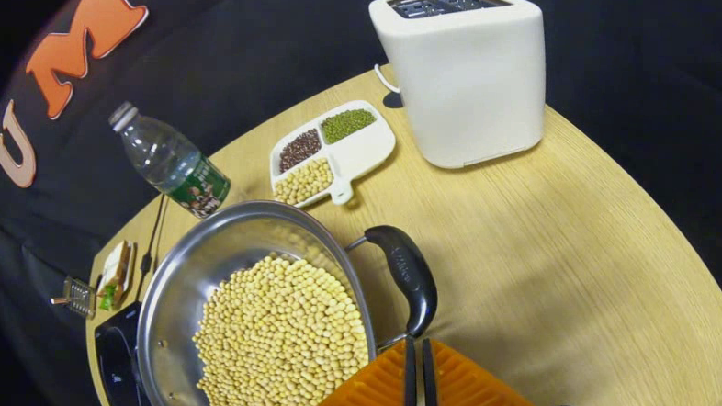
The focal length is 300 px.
Query: Checking: how far is the pot near (252, 330) from my camera right now? In cm, please. Just the number.
Result: 22.4
Query: Depth of the surface at (342, 166) from the viewer? In cm, please. Just the number.
Result: 30.4
Query: Compute the norm of the vector from the pot near (252, 330) to the surface at (261, 347). In cm, please. Just the number.
Result: 2.0
Query: how far the surface at (402, 401) from the surface at (349, 345)
In cm, please. Just the number.
Result: 10.7
